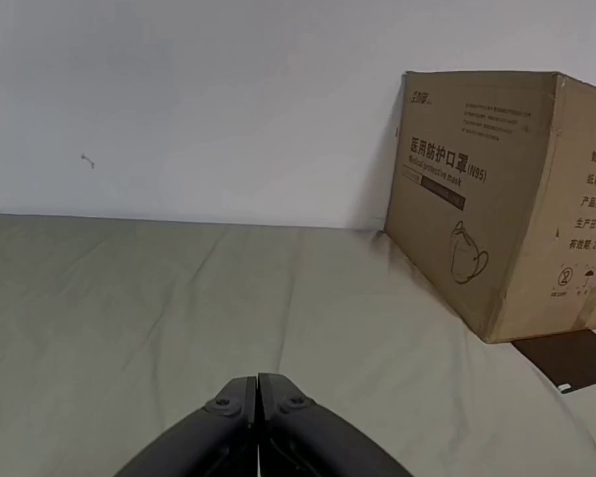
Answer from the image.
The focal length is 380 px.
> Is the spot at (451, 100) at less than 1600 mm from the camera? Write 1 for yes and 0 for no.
1
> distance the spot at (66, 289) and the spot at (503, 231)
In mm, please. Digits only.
829
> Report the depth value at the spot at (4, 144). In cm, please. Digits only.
88.9
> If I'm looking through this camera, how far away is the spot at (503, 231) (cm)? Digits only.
63.3
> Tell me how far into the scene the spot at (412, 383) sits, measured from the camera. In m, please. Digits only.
0.537
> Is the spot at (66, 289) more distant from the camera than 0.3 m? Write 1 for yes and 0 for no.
1
